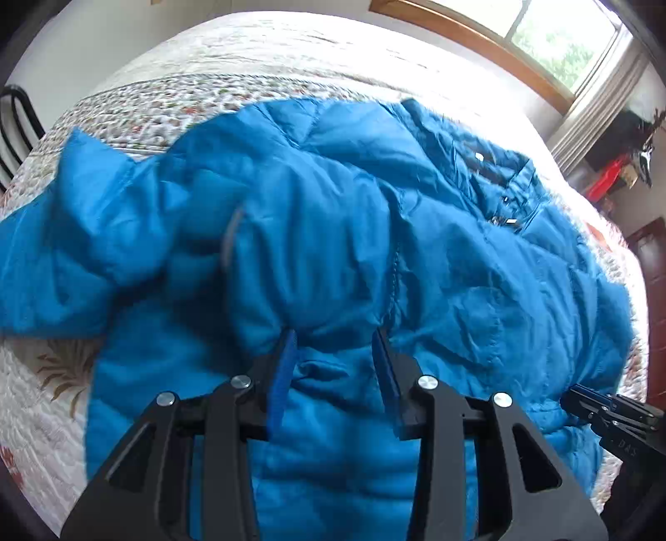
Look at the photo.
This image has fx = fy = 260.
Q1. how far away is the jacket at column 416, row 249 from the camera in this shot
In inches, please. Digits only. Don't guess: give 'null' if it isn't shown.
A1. 5.2

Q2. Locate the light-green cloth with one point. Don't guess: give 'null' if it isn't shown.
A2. null

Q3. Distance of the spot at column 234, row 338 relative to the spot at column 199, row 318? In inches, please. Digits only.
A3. 0.9

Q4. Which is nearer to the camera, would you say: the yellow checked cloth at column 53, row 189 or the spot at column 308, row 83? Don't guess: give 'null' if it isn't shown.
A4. null

